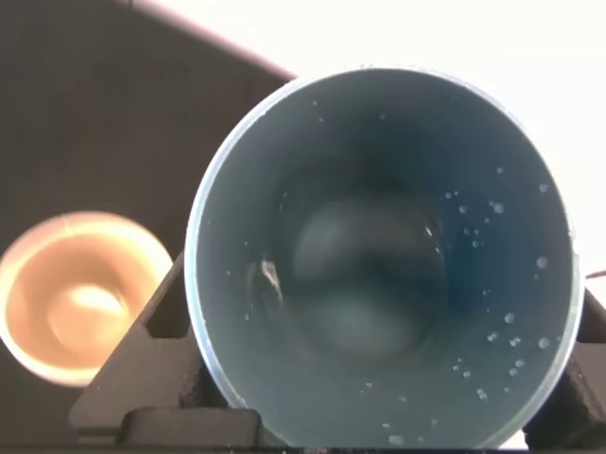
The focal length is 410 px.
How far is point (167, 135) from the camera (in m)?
0.34
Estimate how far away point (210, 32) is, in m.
0.39
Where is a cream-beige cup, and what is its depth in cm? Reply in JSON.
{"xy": [77, 309], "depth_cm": 26.9}
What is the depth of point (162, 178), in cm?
33.2
